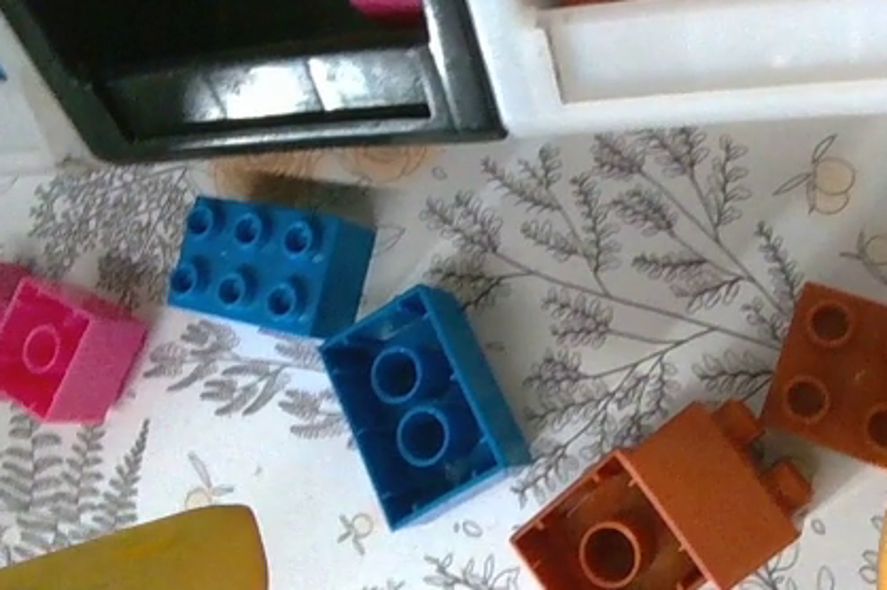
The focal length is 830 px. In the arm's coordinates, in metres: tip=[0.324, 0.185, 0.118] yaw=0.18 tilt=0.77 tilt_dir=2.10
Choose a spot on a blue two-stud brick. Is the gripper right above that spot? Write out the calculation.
Blue two-stud brick: pixel (423, 404)
Spot straight below the gripper: (688, 508)
Error right in the picture: about -0.063 m
Error up in the picture: about 0.023 m
Picture right, in the arm's axes = (cos(yaw), sin(yaw)) = (cos(0.18), sin(0.18)) = (0.984, 0.179)
Picture up, in the arm's axes = (-sin(yaw), cos(yaw)) = (-0.179, 0.984)
Move = error right * picture right + error up * picture up = -0.063 * (0.984, 0.179) + 0.023 * (-0.179, 0.984) = (-0.066, 0.011) m
Target = tip + move = (0.324, 0.185) + (-0.066, 0.011) = (0.258, 0.196) m
Length of the move = sqrt((-0.066)^2 + 0.011^2) = 0.067 m
Lined up (within 0.02 m)? 0.067 >= 0.02, so no
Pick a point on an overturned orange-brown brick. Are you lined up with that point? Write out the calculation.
Overturned orange-brown brick: pixel (652, 538)
Spot straight below the gripper: (688, 508)
Error right in the picture: about -0.009 m
Error up in the picture: about -0.006 m
Picture right, in the arm's axes = (cos(yaw), sin(yaw)) = (cos(0.18), sin(0.18)) = (0.984, 0.179)
Picture up, in the arm's axes = (-sin(yaw), cos(yaw)) = (-0.179, 0.984)
Move = error right * picture right + error up * picture up = -0.009 * (0.984, 0.179) + (-0.006) * (-0.179, 0.984) = (-0.008, -0.008) m
Target = tip + move = (0.324, 0.185) + (-0.008, -0.008) = (0.316, 0.177) m
Length of the move = sqrt((-0.008)^2 + (-0.008)^2) = 0.011 m
Lined up (within 0.02 m)? 0.011 < 0.02, so yes
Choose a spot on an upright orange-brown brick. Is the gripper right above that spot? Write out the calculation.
Upright orange-brown brick: pixel (860, 374)
Spot straight below the gripper: (688, 508)
Error right in the picture: about 0.034 m
Error up in the picture: about 0.025 m
Picture right, in the arm's axes = (cos(yaw), sin(yaw)) = (cos(0.18), sin(0.18)) = (0.984, 0.179)
Picture up, in the arm's axes = (-sin(yaw), cos(yaw)) = (-0.179, 0.984)
Move = error right * picture right + error up * picture up = 0.034 * (0.984, 0.179) + 0.025 * (-0.179, 0.984) = (0.029, 0.031) m
Target = tip + move = (0.324, 0.185) + (0.029, 0.031) = (0.353, 0.216) m
Length of the move = sqrt(0.029^2 + 0.031^2) = 0.042 m
Lined up (within 0.02 m)? 0.042 >= 0.02, so no
